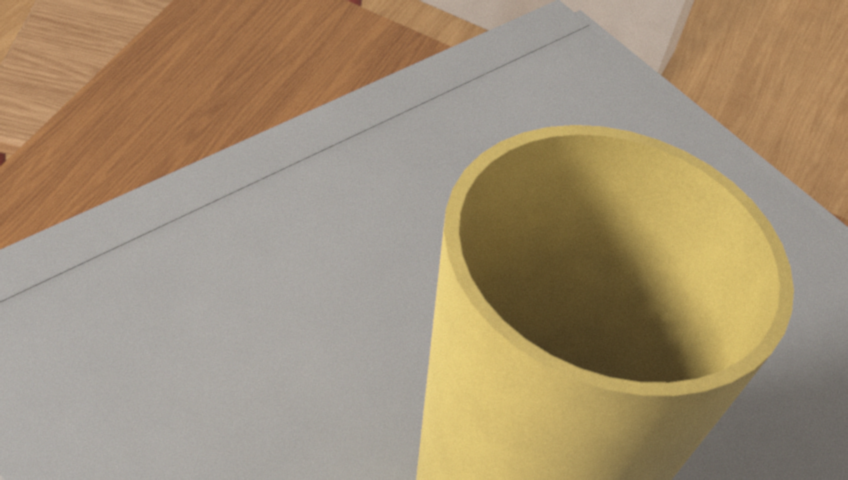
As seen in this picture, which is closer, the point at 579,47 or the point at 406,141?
the point at 406,141

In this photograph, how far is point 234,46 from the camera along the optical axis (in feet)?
4.533

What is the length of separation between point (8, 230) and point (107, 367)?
2.773 feet

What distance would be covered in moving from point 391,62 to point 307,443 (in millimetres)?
1054

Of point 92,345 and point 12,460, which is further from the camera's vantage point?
point 92,345

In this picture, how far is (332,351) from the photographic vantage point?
396mm

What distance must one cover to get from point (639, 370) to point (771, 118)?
252.2 centimetres

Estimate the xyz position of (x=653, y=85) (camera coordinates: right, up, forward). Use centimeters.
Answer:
(7.8, 5.2, 49.5)

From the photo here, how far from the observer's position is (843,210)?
264.3 cm

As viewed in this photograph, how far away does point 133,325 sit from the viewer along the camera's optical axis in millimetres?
390

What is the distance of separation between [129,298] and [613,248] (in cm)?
13.8

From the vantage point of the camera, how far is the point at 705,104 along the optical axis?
277.8 centimetres

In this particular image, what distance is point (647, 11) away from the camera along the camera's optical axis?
2629mm

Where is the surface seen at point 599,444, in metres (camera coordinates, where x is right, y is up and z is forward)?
(0.035, -0.040, 0.287)

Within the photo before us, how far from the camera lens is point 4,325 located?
15.08 inches

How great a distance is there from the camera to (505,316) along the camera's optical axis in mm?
350

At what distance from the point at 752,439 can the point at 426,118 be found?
14.4cm

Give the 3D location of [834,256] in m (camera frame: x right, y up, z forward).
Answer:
(0.128, -0.005, 0.454)

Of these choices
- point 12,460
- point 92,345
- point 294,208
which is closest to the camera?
point 12,460

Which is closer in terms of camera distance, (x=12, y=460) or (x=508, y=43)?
(x=12, y=460)

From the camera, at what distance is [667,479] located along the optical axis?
314 millimetres

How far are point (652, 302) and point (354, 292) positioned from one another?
0.334ft

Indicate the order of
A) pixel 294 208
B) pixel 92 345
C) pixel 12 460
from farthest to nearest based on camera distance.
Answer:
pixel 294 208
pixel 92 345
pixel 12 460
